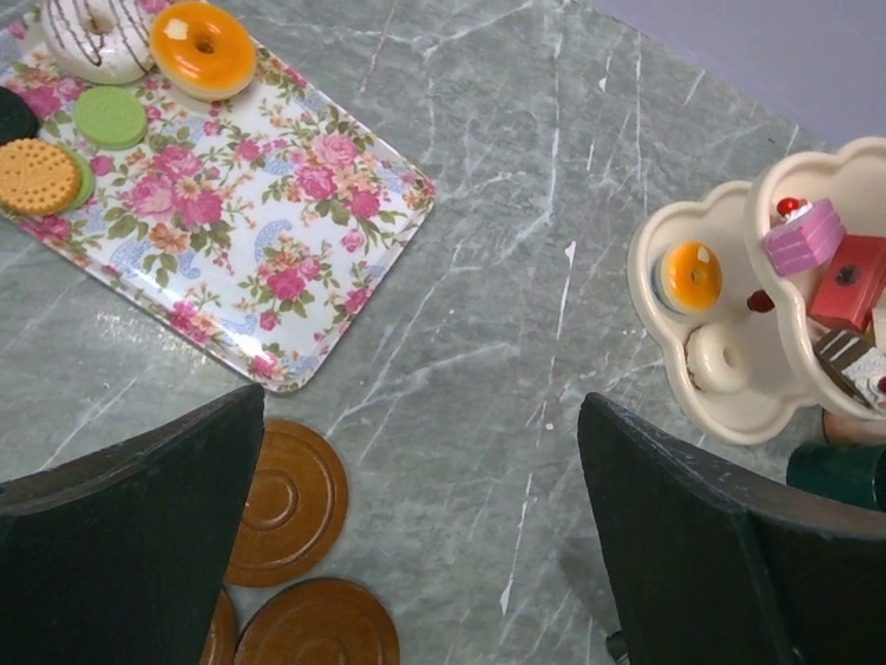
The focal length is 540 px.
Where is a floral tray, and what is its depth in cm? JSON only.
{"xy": [254, 222], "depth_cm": 40.1}
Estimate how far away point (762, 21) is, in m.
0.55
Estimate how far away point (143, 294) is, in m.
0.37
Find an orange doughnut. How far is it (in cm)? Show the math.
Pixel: (687, 276)
Opposite edges: (652, 277), (721, 277)
Size in pixels = 721 - 652 = 69 px
Physical size ≈ 6.8 cm
Depth = focal length · physical size / size in pixels = 540 · 6.8 / 69 = 53.2 cm
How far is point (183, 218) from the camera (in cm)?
38.3
